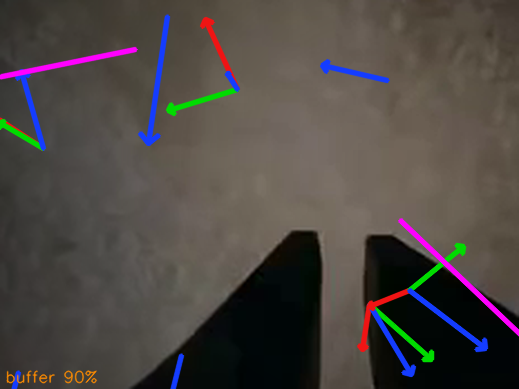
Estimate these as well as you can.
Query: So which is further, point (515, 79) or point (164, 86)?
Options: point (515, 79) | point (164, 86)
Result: point (164, 86)
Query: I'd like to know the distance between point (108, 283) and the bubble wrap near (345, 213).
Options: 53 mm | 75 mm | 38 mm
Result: 53 mm
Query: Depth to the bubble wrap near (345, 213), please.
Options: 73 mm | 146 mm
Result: 146 mm
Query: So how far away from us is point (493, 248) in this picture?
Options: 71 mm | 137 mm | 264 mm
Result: 137 mm
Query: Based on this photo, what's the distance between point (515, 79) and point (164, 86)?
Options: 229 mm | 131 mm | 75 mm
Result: 75 mm
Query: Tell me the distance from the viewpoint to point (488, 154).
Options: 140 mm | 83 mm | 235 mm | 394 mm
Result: 140 mm
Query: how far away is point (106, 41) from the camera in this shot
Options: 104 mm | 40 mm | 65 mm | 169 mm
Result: 169 mm
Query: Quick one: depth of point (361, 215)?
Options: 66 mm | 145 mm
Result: 145 mm
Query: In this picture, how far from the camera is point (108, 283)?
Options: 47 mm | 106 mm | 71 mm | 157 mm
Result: 157 mm
